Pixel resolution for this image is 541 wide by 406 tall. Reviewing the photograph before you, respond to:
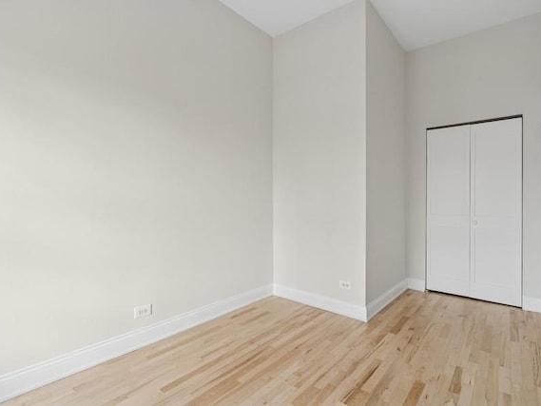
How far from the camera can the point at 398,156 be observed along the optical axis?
3.80m

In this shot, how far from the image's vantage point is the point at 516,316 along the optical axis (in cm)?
302

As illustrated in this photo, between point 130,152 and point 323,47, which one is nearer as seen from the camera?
point 130,152

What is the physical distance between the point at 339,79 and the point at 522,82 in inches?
80.7

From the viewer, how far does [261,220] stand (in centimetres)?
367

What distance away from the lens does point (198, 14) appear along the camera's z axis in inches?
115

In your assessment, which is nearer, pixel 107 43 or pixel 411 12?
pixel 107 43

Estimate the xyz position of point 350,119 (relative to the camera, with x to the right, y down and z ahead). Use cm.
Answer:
(86, -89, 313)

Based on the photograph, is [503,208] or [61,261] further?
[503,208]

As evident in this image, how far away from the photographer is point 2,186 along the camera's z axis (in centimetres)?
186

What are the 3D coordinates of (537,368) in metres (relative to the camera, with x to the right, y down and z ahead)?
(1.94, 1.20, 2.09)

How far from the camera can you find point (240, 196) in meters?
3.38

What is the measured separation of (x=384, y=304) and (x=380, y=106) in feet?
7.44

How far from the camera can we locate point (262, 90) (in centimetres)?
368

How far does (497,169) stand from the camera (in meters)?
3.35

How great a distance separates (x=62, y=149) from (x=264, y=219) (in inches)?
86.8

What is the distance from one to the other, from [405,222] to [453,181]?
0.78 m

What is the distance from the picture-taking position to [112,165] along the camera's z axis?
7.63ft

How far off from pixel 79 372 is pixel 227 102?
2.69m

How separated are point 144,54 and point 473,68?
3.69 meters

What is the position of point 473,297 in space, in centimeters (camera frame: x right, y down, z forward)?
(248, 114, 351)
